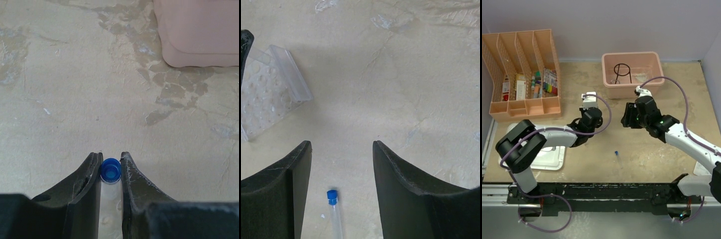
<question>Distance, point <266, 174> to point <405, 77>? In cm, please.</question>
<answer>20cm</answer>
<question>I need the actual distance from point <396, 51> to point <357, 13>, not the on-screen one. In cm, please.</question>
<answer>7cm</answer>
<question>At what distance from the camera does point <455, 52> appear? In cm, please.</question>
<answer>23cm</answer>
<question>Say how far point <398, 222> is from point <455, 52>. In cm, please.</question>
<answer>21cm</answer>
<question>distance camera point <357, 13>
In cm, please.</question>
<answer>26cm</answer>
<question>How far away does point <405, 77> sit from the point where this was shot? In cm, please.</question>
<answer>25cm</answer>
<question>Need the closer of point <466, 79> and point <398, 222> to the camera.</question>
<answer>Point <398, 222></answer>
